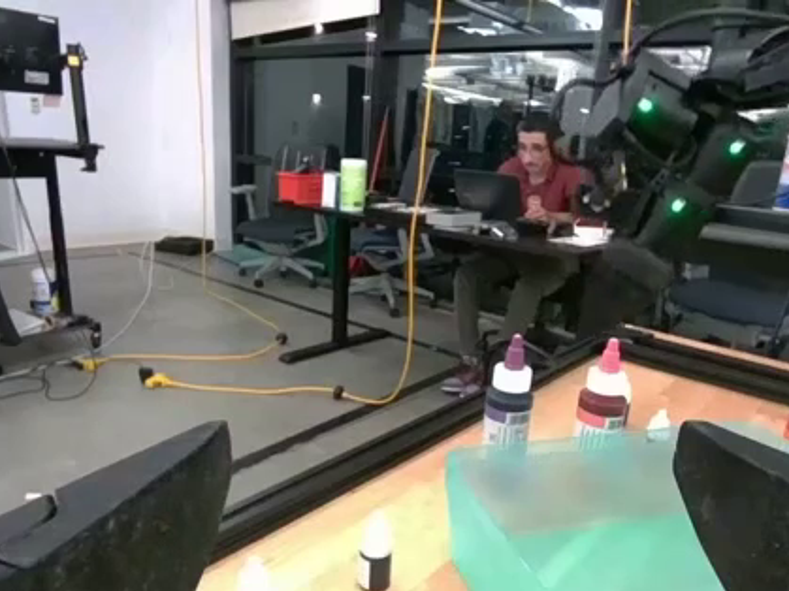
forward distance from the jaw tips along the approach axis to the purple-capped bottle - 30.8 centimeters.
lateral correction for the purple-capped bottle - Right: 6.5 centimeters.
